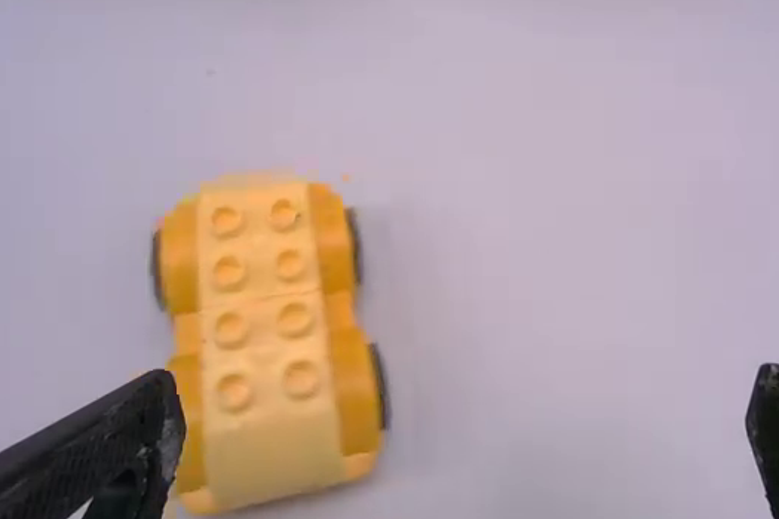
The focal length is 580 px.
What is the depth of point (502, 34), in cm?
28.8
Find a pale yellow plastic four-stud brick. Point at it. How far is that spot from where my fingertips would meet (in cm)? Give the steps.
Where the fingertips would meet: at (467, 401), depth ≈ 9.5 cm
Pale yellow plastic four-stud brick: at (275, 367), depth ≈ 14.7 cm
Ahead = object depth − fingertip depth = 14.7 − 9.5 = 5.2 cm
Right of the fingertips ≈ -4.8 cm
Down from the fingertips ≈ 1.1 cm
Straight-line distance = √(ahead² + right² + down²) = √(5.2² + (-4.8)² + 1.1²) = 7.2 cm
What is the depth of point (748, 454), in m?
0.20
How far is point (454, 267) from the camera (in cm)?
21.5
